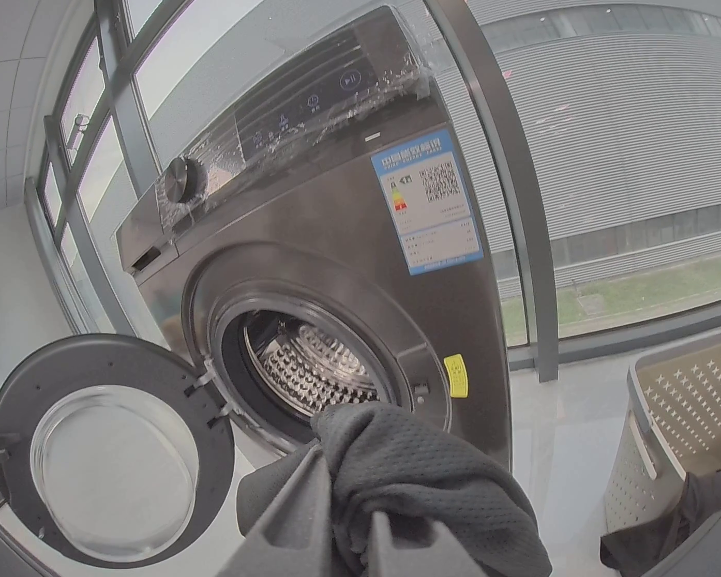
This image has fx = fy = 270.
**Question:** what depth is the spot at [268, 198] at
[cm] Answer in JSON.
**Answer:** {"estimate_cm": 26.3}

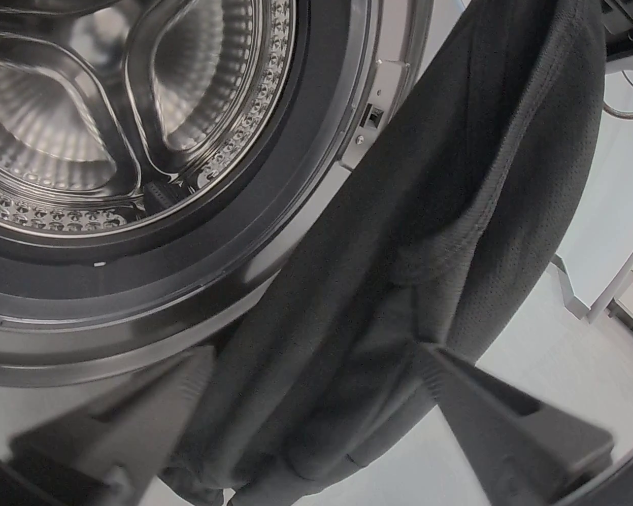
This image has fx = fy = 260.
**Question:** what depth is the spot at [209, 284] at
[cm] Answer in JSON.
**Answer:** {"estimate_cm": 20.4}

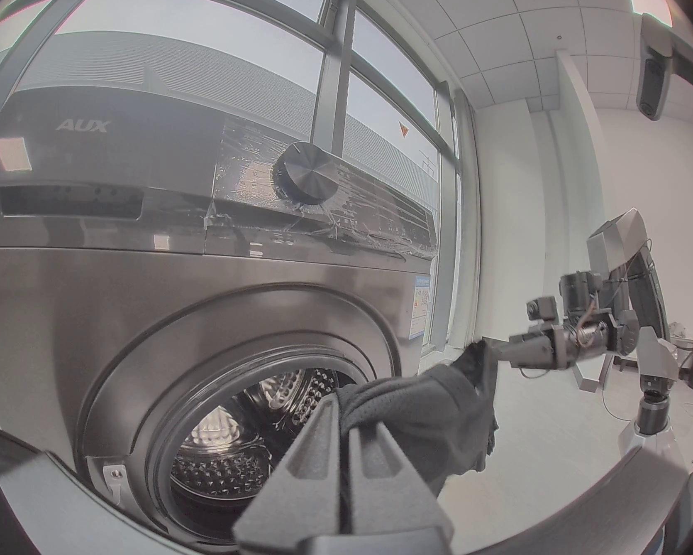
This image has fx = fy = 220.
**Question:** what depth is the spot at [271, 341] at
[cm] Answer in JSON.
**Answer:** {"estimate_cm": 19.7}

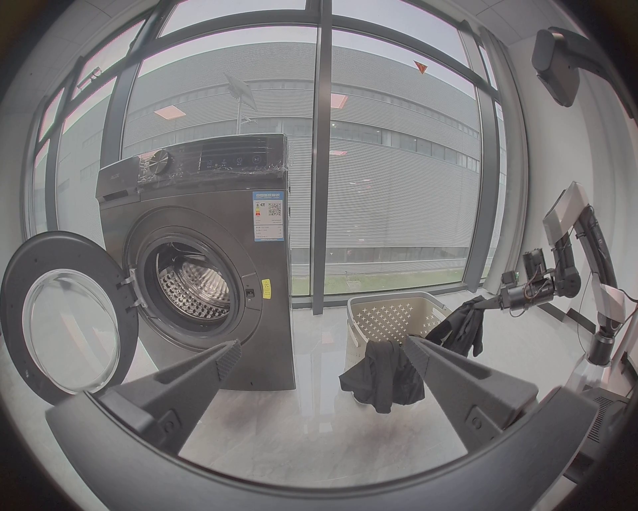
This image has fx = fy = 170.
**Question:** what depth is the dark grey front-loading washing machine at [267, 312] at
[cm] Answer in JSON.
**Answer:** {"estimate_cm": 44.2}

